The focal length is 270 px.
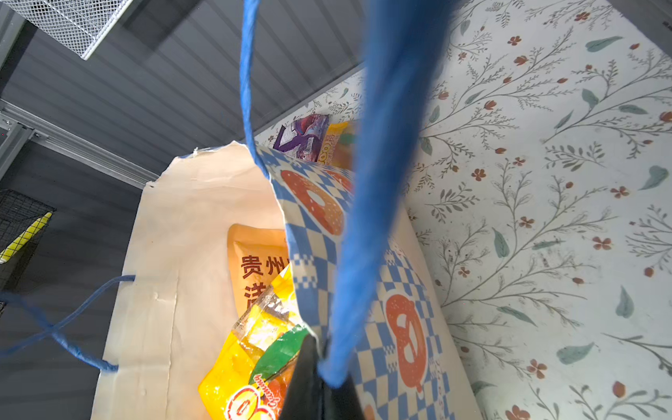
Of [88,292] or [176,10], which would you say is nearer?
[176,10]

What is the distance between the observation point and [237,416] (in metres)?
0.21

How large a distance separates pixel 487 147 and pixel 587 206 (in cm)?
12.4

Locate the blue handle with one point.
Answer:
[383, 131]

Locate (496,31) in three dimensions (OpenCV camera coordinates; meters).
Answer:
(0.257, -0.270, 0.428)

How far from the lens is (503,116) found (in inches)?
14.79

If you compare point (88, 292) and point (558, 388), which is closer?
point (558, 388)

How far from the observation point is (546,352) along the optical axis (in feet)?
0.91

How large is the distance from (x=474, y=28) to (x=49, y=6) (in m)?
0.66

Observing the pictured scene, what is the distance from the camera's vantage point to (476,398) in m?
0.29

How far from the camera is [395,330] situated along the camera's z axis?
0.464 ft

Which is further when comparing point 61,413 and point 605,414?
point 61,413

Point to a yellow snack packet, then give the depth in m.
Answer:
(244, 385), 0.212 m

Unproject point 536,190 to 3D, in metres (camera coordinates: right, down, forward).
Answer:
(0.236, -0.023, 0.325)

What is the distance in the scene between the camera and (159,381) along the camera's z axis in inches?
8.88

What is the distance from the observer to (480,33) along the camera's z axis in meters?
0.44

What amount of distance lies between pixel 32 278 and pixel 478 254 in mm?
938

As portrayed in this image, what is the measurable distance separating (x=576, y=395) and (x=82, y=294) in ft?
3.20

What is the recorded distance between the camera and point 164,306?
0.842 feet
